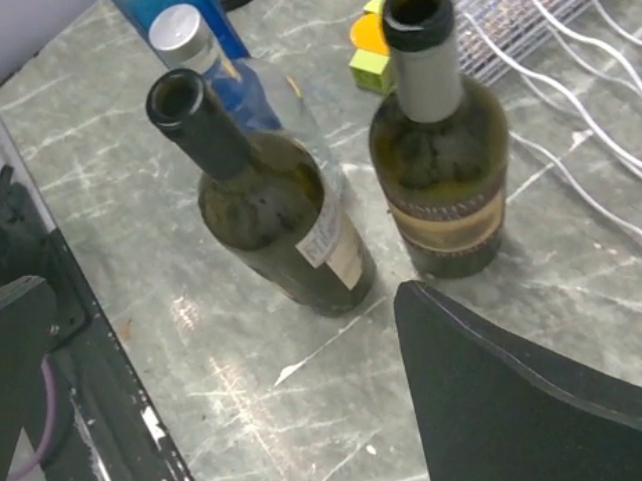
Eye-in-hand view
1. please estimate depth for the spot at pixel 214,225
It's about 336 millimetres away.
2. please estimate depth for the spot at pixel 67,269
It's about 585 millimetres away.
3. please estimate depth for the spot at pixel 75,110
It's about 653 millimetres away.
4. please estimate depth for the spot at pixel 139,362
It's about 536 millimetres away.
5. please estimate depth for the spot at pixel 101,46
It's about 673 millimetres away.
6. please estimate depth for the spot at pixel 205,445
It's about 499 millimetres away.
